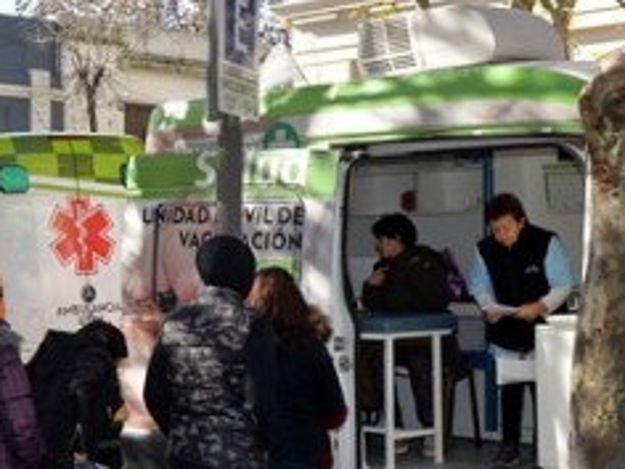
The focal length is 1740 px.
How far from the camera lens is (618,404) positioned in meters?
5.69

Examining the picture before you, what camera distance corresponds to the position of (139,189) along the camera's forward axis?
10039 millimetres

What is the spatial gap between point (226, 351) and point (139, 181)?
146 inches

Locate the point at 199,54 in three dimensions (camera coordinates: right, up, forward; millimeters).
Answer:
(-2698, 4328, 42166)

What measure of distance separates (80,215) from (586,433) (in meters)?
6.50

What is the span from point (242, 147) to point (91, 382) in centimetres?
265

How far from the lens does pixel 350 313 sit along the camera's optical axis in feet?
29.3

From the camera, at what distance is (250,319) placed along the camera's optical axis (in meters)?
6.57

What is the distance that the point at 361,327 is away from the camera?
906 centimetres

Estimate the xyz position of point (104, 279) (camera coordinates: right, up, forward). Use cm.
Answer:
(-141, -31, 1190)

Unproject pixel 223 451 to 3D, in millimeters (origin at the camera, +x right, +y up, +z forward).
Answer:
(-324, -794, 6420)

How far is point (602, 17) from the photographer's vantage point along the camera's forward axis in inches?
809

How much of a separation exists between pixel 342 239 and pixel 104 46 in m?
31.0

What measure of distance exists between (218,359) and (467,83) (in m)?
2.69

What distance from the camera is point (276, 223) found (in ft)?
30.2

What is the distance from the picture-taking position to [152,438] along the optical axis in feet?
31.8

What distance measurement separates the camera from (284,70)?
10.1m
